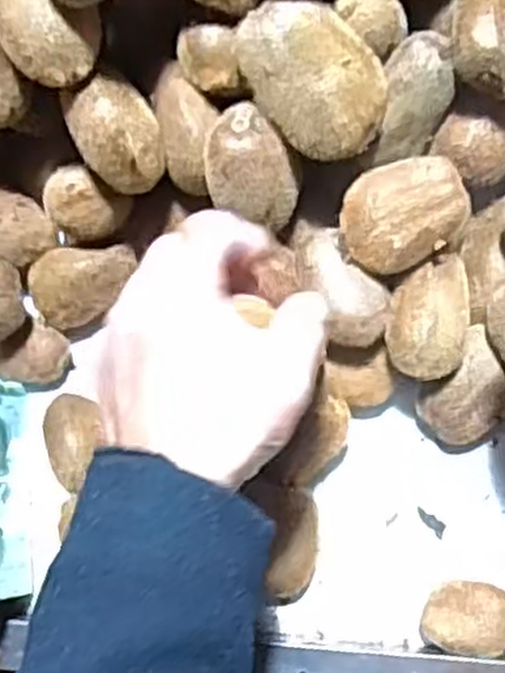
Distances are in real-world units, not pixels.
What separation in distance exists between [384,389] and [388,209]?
101mm

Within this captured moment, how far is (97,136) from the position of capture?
0.432m

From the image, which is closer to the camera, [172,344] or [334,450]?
[172,344]

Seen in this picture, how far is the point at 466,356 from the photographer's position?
456 mm

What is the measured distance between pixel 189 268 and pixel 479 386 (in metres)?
0.191

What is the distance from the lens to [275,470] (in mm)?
461

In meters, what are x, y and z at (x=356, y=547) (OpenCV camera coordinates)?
(0.064, 0.129, 0.480)

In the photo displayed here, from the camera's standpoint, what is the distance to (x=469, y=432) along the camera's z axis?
457mm

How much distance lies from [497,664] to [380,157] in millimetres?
283

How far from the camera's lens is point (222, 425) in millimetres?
323

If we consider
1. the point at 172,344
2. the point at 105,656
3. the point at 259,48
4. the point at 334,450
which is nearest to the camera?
the point at 105,656

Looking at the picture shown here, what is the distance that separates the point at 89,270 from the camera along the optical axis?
19.29 inches

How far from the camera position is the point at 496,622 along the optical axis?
0.426 m

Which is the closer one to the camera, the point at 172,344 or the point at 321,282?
the point at 172,344

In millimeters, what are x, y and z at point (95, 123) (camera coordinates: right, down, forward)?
(-73, -97, 428)

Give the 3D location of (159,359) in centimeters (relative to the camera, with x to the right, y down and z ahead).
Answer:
(-3.6, 1.1, 33.3)

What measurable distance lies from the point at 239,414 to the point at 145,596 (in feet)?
0.267

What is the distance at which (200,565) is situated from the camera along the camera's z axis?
299 millimetres

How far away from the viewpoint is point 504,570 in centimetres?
46.4

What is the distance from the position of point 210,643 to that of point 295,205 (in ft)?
0.826

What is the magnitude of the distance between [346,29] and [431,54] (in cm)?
4.4

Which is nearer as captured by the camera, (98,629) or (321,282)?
(98,629)

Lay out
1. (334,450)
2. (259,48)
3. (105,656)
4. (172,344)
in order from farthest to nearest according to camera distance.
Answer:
(334,450) > (259,48) > (172,344) > (105,656)
